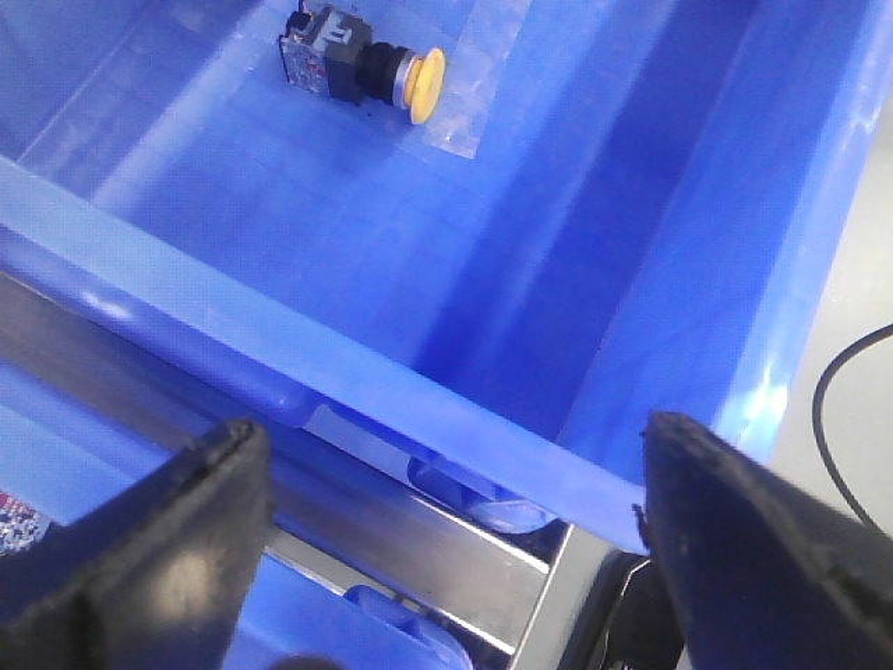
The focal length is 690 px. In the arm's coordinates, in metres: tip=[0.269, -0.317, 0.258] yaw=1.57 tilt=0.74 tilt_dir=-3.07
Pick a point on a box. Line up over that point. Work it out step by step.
Box: pixel (419, 405)
Where the gripper would land: (457, 547)
Offset right in the picture ~ -0.008 m
Offset up in the picture ~ 0.027 m
Picture right, in the arm's axes = (cos(yaw), sin(yaw)) = (cos(1.57), sin(1.57)) = (0.001, 1.000)
Picture up, in the arm's axes = (-sin(yaw), cos(yaw)) = (-1.000, 0.001)
Move = offset right * picture right + offset up * picture up = -0.008 * (0.001, 1.000) + 0.027 * (-1.000, 0.001) = (-0.027, -0.008) m
New position = tip + move = (0.269, -0.317) + (-0.027, -0.008) = (0.242, -0.325) m
Distance to move = sqrt((-0.027)**2 + (-0.008)**2) = 0.028 m
Already lined up (within 0.02 m)? 0.028 >= 0.02, so no
